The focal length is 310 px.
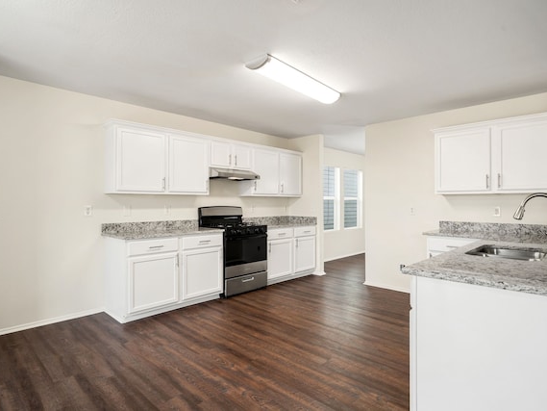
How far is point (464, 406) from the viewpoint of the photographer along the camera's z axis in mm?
1446

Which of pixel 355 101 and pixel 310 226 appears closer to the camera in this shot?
pixel 355 101

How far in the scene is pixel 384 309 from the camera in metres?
3.67

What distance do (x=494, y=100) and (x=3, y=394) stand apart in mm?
5261

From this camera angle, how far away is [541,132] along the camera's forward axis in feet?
10.2

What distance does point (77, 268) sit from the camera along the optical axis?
138 inches

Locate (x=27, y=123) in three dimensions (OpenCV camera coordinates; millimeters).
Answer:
(-2470, -820, 3211)

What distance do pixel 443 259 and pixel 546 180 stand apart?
222cm

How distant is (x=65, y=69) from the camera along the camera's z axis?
2.89 metres

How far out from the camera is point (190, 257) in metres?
3.84

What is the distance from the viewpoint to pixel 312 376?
2266 mm

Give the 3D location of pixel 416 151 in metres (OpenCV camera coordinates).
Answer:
(1.99, -0.75, 4.32)

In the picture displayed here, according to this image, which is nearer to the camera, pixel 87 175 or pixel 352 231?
pixel 87 175

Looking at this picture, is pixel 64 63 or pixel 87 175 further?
pixel 87 175

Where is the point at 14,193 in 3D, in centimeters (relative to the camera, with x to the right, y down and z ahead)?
(-254, -11, 314)

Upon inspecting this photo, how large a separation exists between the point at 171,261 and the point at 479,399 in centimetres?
309

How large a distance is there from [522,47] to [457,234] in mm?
1987

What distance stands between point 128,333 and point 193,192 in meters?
1.82

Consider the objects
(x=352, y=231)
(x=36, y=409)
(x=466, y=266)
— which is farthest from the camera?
(x=352, y=231)

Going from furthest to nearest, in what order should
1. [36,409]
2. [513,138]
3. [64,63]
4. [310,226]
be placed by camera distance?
[310,226] > [513,138] > [64,63] > [36,409]

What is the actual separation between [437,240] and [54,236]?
13.8 ft

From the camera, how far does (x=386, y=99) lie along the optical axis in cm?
364

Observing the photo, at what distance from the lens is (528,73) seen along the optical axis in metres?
2.88
